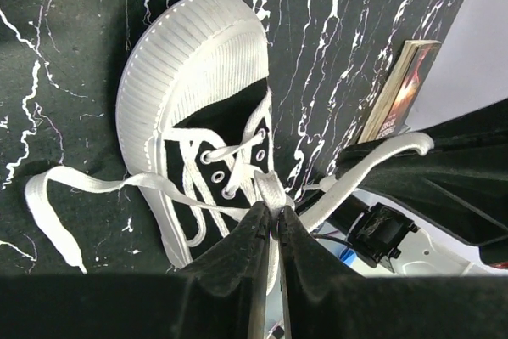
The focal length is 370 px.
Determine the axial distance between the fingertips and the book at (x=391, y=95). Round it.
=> 0.33 metres
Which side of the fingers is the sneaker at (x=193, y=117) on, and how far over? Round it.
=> left by 0.04 metres
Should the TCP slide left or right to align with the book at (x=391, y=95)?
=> right
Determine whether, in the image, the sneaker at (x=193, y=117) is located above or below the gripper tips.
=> above
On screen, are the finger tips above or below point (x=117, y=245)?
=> above
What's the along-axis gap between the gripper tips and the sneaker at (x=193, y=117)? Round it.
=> 0.06 metres
